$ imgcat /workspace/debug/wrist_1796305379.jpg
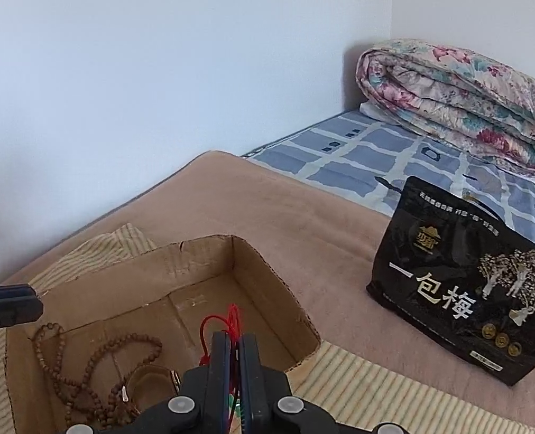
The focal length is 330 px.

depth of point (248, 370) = 91 mm.
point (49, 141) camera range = 367 mm.
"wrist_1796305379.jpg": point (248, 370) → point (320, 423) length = 31 mm.
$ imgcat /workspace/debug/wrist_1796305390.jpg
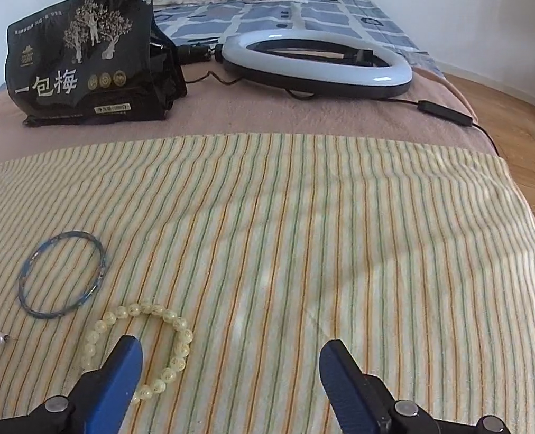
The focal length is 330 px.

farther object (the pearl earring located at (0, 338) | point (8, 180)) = Point (8, 180).
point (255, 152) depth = 261 mm.
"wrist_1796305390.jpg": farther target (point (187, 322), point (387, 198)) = Point (387, 198).
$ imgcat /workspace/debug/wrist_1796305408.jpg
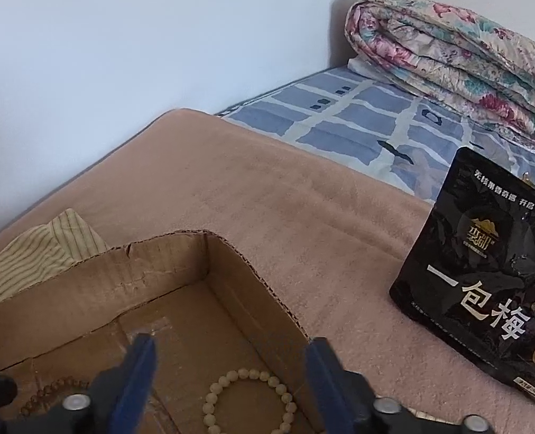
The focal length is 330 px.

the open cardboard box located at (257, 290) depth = 201 mm.
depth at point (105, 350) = 202 mm.
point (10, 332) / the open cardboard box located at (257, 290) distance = 179 mm.
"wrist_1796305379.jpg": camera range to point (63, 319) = 277 mm.
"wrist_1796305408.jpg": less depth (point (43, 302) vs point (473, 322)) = Point (43, 302).
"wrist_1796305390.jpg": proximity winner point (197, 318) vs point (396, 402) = Point (396, 402).
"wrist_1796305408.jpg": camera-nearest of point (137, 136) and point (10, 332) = Point (10, 332).
